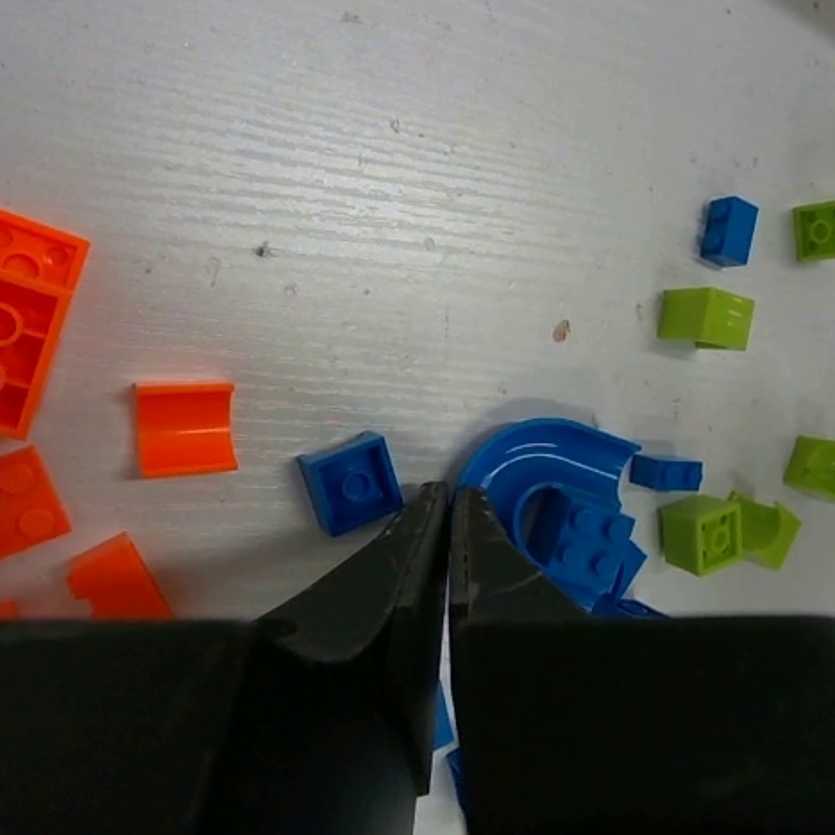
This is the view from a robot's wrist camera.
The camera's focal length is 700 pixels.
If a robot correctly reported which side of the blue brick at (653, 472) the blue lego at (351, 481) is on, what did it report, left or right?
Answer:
left
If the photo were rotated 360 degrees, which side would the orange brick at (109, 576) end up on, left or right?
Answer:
left
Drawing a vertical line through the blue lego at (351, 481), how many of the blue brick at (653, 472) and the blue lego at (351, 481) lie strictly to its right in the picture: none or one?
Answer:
one
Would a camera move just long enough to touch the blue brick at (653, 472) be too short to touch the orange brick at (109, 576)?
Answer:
no
